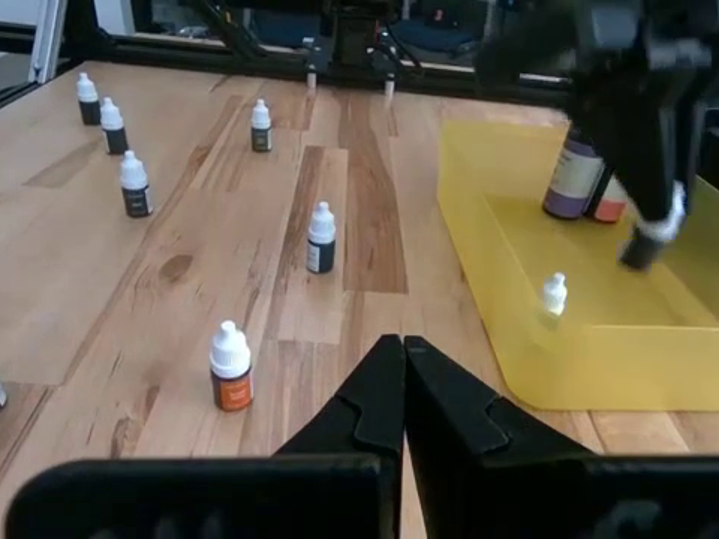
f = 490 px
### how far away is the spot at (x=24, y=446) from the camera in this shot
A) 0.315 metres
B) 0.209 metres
B

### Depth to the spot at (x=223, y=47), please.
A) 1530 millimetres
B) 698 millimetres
B

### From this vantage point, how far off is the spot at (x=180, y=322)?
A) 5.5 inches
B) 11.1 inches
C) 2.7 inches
B

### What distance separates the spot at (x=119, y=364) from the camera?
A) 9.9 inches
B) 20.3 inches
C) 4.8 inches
A

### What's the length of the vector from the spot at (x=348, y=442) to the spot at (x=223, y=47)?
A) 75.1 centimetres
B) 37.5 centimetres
A

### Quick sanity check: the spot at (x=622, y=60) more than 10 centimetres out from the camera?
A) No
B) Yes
B

